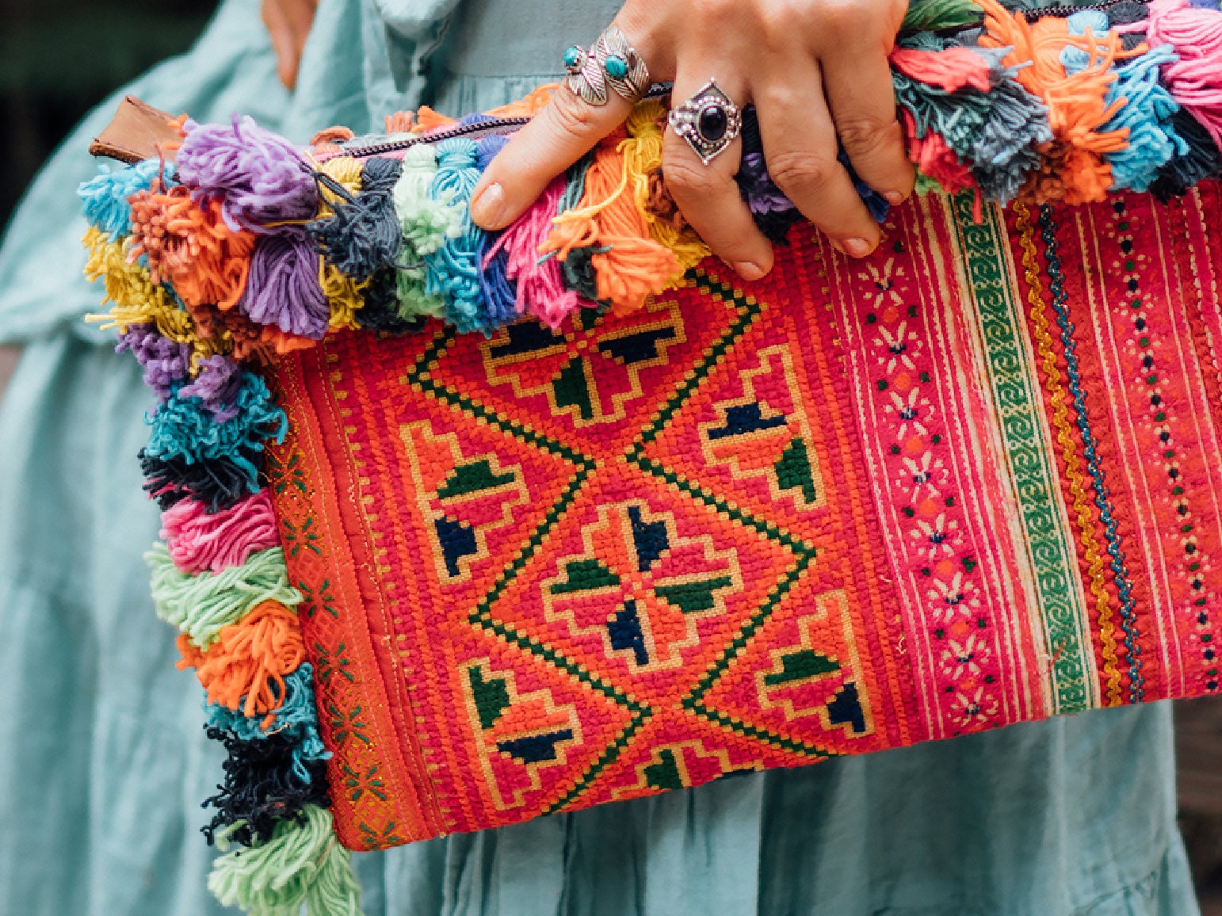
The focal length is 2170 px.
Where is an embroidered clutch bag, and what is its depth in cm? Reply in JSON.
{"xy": [769, 429], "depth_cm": 56.4}
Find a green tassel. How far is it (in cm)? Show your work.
Position in the image: (421, 230)
Edge pixels: (418, 317), (423, 143)
Span in pixels = √((423 - 418)² + (317 - 143)²) = 174 px
Actual span ≈ 4.3 cm
Depth = focal length · actual span / span in pixels = 2170 · 4.3 / 174 = 53.6 cm
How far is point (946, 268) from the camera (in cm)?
56.1
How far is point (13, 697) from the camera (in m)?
0.729
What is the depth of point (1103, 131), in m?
0.529
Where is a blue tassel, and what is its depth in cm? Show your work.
Position in the image: (460, 247)
Edge pixels: (453, 138), (463, 330)
Span in pixels = √((463 - 453)² + (330 - 138)²) = 192 px
Actual span ≈ 4.7 cm
Depth = focal length · actual span / span in pixels = 2170 · 4.7 / 192 = 53.1 cm
